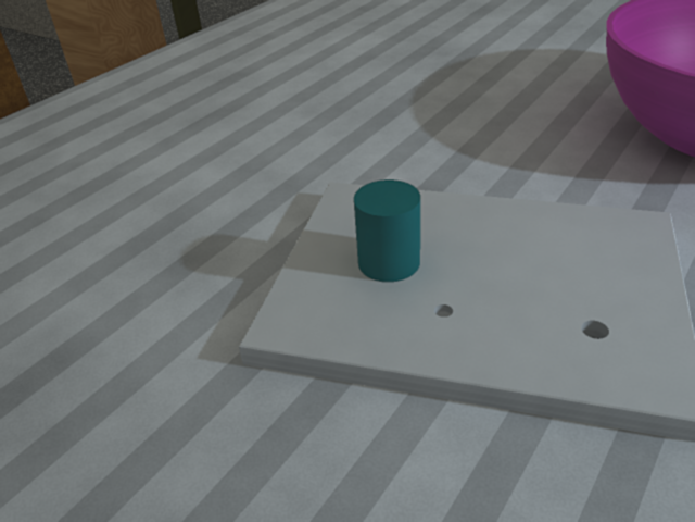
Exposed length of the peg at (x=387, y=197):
1.3 inches
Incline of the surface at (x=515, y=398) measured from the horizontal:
90°
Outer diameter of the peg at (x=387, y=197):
1.0 inches
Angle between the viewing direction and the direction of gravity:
52°
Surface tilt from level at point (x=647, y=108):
63°
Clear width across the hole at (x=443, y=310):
0.3 inches
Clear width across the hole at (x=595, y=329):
0.4 inches
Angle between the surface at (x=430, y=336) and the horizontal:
0°
